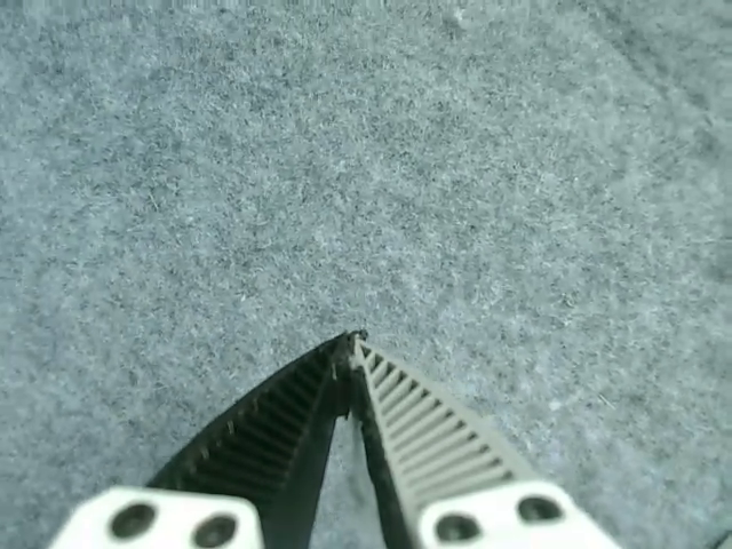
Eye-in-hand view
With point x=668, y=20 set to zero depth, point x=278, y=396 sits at -0.06 metres.
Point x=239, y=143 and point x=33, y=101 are 0.07 metres apart.
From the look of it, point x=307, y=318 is 0.17 metres from the camera.
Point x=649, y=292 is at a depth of 0.16 metres.
